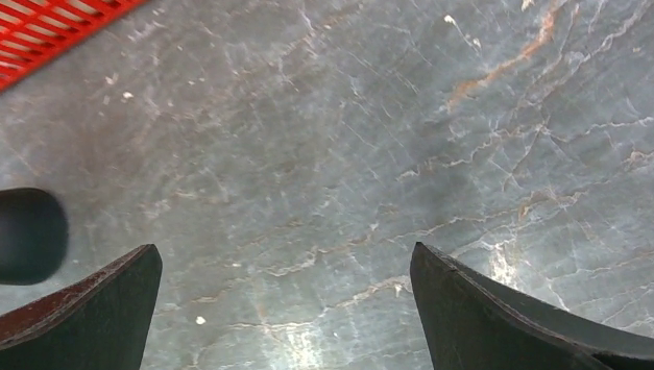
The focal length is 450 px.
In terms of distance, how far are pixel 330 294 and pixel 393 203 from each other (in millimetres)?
79

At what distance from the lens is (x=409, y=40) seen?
32.3 centimetres

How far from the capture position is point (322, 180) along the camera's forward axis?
13.02 inches

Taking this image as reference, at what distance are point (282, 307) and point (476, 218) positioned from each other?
0.151 m

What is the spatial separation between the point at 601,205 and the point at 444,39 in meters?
0.145

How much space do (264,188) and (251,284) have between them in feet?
0.244

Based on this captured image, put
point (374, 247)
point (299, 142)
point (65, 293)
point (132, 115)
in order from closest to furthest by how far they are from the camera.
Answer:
point (65, 293)
point (374, 247)
point (299, 142)
point (132, 115)

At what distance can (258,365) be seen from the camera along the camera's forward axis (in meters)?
0.332

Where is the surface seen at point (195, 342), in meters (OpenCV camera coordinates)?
(-0.105, 0.126, 0.347)

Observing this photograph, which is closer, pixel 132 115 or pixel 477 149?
pixel 477 149

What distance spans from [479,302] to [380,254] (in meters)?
0.219

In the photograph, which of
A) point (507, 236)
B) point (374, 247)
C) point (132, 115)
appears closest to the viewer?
point (507, 236)

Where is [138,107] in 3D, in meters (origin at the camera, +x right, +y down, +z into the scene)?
(-0.163, -0.067, 0.379)

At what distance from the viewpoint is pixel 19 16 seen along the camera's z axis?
32.4 centimetres

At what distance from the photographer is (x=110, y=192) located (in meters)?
0.380

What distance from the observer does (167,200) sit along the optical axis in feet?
1.193

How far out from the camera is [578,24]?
11.67 inches

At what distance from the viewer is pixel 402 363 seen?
306 millimetres

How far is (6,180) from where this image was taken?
16.28 inches

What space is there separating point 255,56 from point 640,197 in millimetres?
275

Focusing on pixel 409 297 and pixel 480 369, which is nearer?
pixel 480 369

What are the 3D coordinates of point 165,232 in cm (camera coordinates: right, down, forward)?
(-13.4, 4.0, 36.2)
